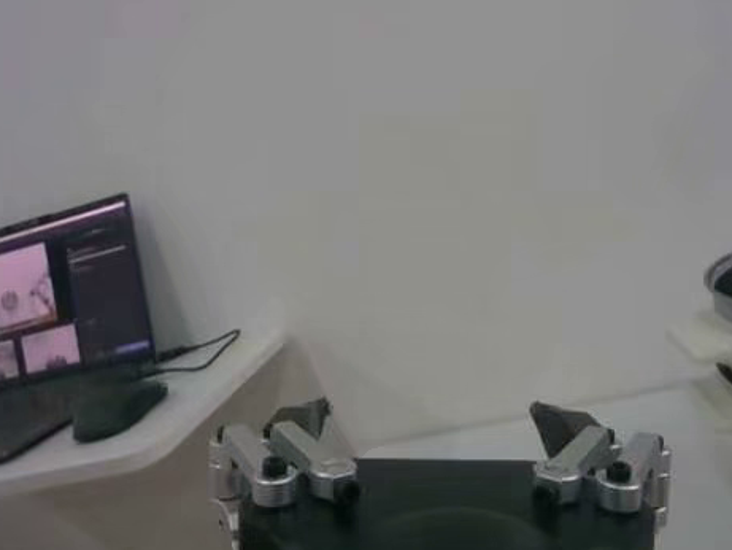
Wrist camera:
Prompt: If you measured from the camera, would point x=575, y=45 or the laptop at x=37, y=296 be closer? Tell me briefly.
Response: Between point x=575, y=45 and the laptop at x=37, y=296, the lens is nearest to point x=575, y=45.

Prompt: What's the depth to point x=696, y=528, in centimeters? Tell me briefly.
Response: Seen from the camera, point x=696, y=528 lies at a depth of 43.3 cm.

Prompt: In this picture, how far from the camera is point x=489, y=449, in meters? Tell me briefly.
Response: Seen from the camera, point x=489, y=449 lies at a depth of 0.676 m.

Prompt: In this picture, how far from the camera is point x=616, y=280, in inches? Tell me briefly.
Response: The distance from the camera to point x=616, y=280 is 26.7 in.

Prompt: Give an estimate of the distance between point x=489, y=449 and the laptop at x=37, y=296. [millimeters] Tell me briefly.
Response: The Euclidean distance from point x=489, y=449 to the laptop at x=37, y=296 measures 713 mm.

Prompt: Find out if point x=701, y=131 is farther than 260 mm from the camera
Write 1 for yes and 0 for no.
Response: 1

